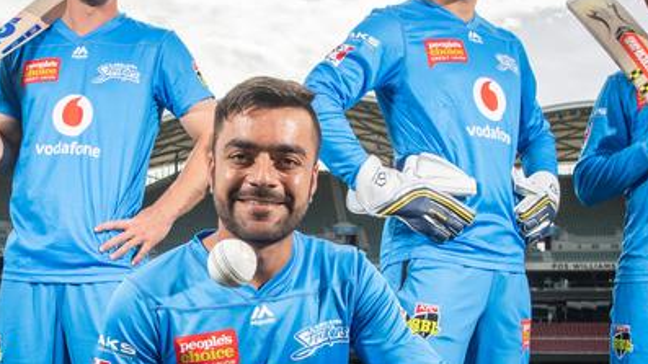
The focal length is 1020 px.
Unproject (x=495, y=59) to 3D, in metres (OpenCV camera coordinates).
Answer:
(0.75, -0.53, 4.43)

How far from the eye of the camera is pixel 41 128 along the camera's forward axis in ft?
13.6

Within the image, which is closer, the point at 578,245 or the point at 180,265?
the point at 180,265

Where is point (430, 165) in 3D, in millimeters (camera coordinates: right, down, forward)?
(405, -62, 3896)

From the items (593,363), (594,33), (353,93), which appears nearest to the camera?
(353,93)

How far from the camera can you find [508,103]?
173 inches

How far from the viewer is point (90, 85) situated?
164 inches

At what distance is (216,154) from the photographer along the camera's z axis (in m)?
2.74

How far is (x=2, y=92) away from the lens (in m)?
4.40

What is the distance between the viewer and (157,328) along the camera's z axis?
9.14 ft

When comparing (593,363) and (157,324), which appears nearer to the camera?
(157,324)

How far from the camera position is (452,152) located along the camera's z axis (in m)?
4.21

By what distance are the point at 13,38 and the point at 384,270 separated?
5.95ft

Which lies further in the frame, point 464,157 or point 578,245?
point 578,245

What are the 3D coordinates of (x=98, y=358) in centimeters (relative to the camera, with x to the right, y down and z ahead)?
(-61, 47, 277)

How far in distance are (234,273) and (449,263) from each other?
151cm

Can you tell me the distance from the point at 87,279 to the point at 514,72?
6.62ft

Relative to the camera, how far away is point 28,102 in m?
4.21

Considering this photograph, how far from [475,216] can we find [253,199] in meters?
1.63

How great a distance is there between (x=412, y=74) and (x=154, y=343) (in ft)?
6.46

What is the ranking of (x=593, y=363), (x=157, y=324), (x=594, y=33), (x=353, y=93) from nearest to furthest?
(x=157, y=324) < (x=353, y=93) < (x=594, y=33) < (x=593, y=363)

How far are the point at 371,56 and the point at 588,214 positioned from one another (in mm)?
43260

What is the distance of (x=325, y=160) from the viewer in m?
4.01
